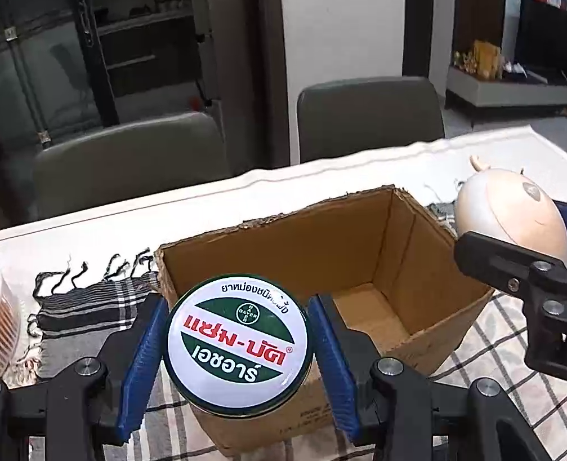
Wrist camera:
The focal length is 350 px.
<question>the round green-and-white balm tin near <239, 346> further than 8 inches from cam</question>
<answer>No.</answer>
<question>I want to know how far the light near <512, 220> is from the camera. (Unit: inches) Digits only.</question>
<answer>4.9</answer>
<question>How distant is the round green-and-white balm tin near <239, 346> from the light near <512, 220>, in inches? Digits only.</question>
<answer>4.7</answer>
